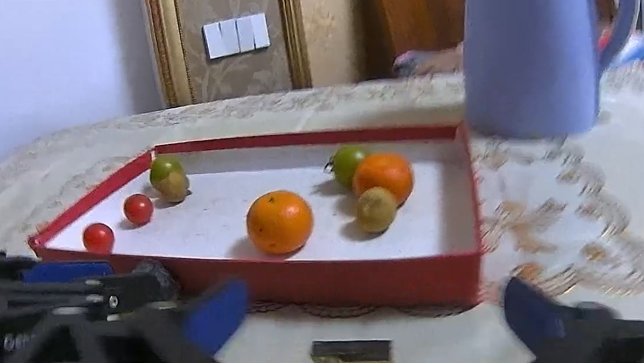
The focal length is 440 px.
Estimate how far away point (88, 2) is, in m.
0.849
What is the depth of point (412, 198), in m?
0.321
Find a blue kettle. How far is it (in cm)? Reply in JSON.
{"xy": [534, 59], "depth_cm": 38.6}
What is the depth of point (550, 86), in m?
0.391
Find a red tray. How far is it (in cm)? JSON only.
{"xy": [427, 259], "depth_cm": 20.0}
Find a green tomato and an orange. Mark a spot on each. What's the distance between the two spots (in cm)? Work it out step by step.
Green tomato: pixel (346, 159), depth ≈ 33.5 cm
Orange: pixel (277, 217), depth ≈ 25.9 cm
Difference across the image ≈ 5.2 cm
Depth difference = 33.5 - 25.9 = 7.6 cm
Distance = sqrt(difference across the image^2 + depth difference^2) = sqrt(5.2^2 + 7.6^2) = 9.2 cm
